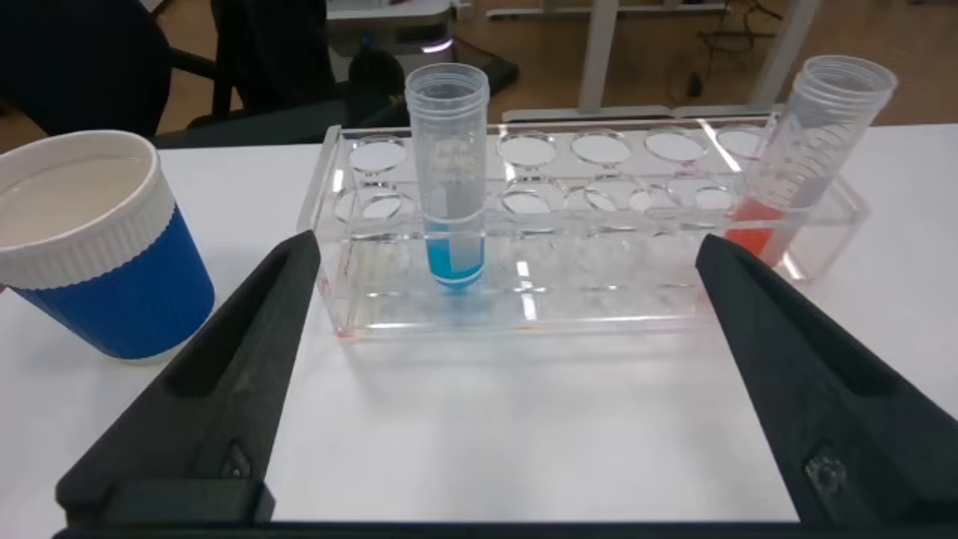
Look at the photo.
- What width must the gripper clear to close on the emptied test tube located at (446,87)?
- 26 millimeters
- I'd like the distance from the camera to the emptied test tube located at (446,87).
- 182 millimeters
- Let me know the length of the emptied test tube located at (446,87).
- 97 millimeters
